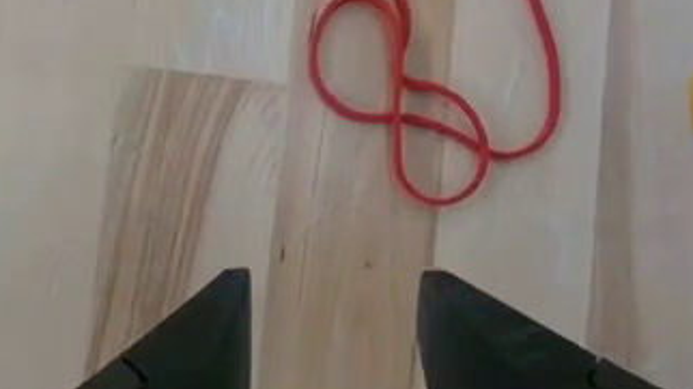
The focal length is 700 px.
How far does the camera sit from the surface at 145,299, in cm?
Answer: 18cm.
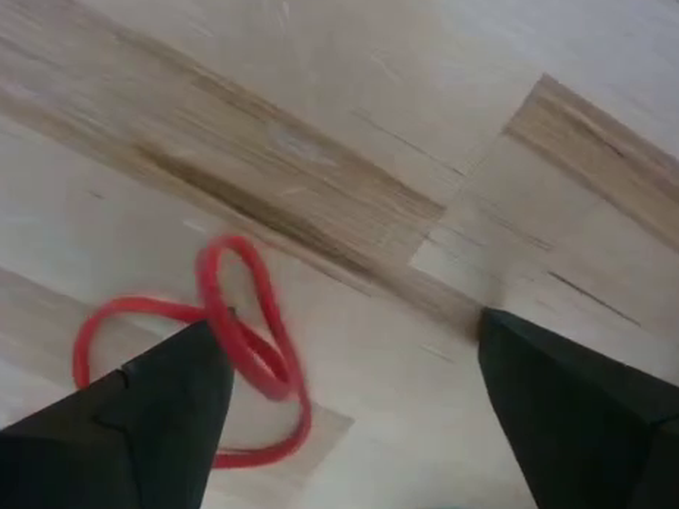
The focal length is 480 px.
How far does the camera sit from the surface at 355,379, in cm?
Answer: 11cm.
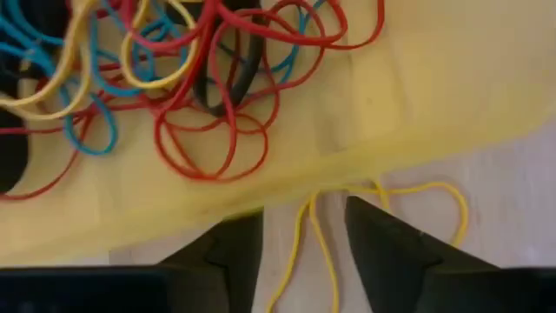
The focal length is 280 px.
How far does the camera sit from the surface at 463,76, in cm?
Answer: 13cm.
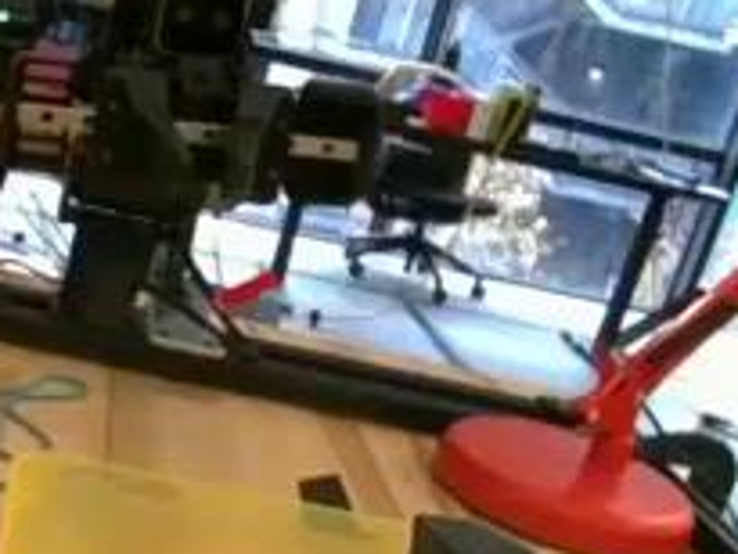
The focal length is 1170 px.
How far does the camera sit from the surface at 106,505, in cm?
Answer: 41cm.
